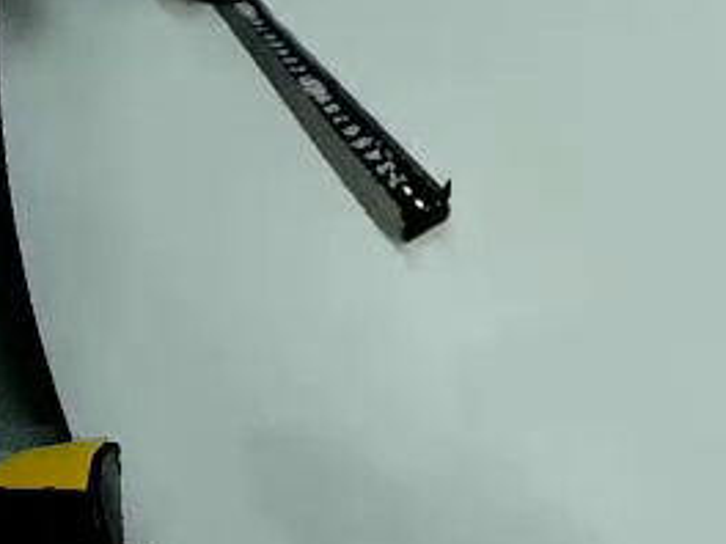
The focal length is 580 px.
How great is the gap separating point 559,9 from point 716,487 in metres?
0.28

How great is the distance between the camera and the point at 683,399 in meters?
0.19

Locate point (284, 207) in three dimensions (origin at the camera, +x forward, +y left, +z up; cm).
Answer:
(25.5, 3.5, 2.8)

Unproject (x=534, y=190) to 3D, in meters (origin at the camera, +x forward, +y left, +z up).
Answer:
(0.248, -0.076, 0.035)

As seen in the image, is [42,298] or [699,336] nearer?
[699,336]

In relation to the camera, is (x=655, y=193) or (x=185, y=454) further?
(x=655, y=193)

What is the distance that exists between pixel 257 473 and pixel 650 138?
23.4cm

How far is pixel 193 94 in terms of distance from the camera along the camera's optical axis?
11.79 inches

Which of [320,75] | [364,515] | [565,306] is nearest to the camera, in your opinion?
[364,515]

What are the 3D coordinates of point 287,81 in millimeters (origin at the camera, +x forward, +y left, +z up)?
(298, 42, 100)

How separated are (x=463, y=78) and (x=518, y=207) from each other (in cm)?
8.6

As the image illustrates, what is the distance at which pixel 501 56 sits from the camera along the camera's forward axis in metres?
0.29

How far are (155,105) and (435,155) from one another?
15.7 cm

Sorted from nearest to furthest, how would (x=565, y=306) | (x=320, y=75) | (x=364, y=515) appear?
(x=364, y=515) < (x=565, y=306) < (x=320, y=75)

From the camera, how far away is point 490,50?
0.30 metres

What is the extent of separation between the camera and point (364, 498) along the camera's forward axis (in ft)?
0.62

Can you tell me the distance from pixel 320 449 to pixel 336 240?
0.288 feet

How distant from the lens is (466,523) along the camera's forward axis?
0.18 meters

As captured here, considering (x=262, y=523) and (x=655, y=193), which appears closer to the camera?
(x=262, y=523)

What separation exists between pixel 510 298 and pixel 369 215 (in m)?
0.07

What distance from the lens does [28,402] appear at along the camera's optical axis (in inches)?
8.90

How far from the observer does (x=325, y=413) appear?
20.7 centimetres

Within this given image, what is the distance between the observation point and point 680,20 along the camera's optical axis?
0.30 meters
